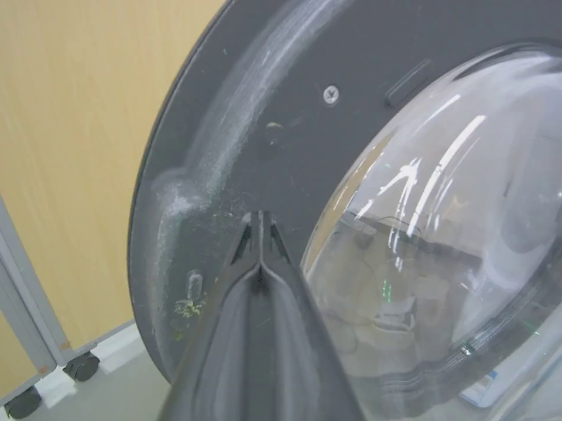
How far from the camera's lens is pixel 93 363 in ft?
2.044

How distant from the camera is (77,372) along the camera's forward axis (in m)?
0.602

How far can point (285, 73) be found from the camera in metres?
0.106

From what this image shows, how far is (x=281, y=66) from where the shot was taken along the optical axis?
0.106 meters
